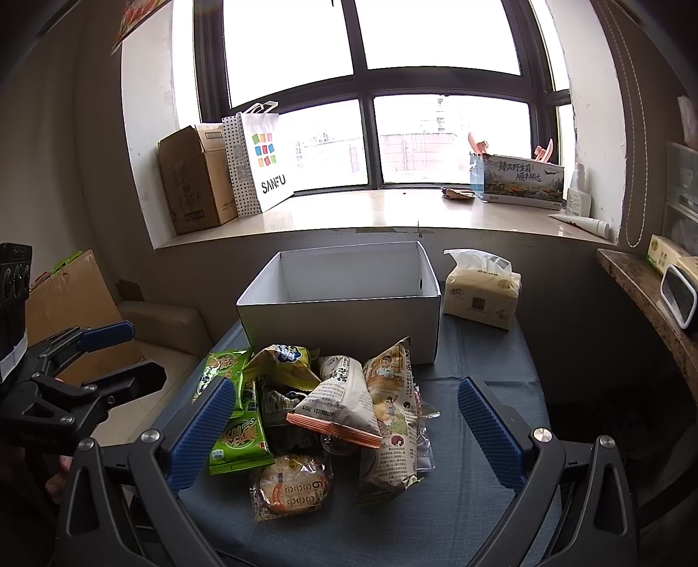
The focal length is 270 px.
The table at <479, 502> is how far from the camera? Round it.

20 cm.

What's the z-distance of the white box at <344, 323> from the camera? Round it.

37 cm.

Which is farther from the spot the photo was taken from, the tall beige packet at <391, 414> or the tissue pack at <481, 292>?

The tissue pack.

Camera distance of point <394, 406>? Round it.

26 cm.

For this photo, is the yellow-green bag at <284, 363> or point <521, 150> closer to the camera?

The yellow-green bag at <284, 363>.

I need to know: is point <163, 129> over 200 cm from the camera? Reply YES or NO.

NO.

